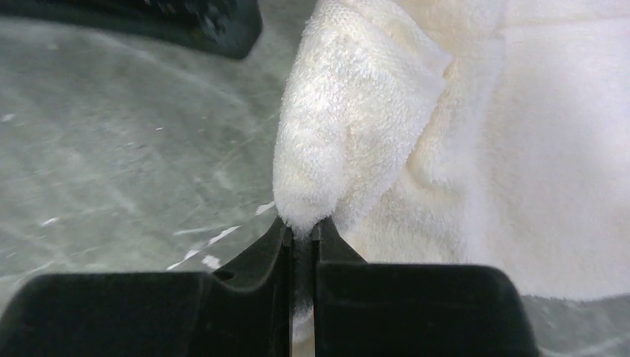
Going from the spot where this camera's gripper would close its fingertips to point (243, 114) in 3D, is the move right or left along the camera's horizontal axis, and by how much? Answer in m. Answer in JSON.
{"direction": "left", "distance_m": 0.029}

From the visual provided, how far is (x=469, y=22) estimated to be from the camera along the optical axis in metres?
0.138

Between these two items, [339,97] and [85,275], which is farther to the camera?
[339,97]

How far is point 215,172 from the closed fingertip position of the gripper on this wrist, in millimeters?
48

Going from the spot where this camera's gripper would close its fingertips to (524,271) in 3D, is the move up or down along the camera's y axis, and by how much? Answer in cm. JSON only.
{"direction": "down", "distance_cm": 3.0}

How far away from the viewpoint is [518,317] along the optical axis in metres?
0.033

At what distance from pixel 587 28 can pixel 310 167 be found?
0.461ft

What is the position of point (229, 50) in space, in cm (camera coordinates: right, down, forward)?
(-2.5, -3.4, 8.6)

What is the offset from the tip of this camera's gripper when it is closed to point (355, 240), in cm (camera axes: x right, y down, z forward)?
(2.2, 1.1, 0.0)

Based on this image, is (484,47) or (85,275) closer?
(85,275)

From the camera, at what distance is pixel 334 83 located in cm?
12.5

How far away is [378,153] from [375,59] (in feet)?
0.122

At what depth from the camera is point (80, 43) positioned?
0.131 m

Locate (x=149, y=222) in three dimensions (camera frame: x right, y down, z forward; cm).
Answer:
(-8.1, 2.2, 15.2)

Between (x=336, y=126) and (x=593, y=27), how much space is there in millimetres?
127

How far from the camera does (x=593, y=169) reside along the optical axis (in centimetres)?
15.8

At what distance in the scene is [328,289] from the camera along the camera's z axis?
3.2cm

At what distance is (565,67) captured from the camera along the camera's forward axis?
146 mm

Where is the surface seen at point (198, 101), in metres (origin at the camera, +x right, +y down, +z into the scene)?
(-0.054, -0.033, 0.142)

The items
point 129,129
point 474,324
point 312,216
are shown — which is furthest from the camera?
point 129,129

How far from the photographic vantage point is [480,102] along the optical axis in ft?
0.474

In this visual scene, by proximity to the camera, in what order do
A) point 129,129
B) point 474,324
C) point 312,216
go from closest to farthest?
point 474,324
point 312,216
point 129,129

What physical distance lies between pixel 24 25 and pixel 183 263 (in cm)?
11.9

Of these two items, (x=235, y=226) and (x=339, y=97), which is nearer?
(x=339, y=97)

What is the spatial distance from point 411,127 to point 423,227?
0.048m

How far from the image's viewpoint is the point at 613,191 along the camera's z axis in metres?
0.160
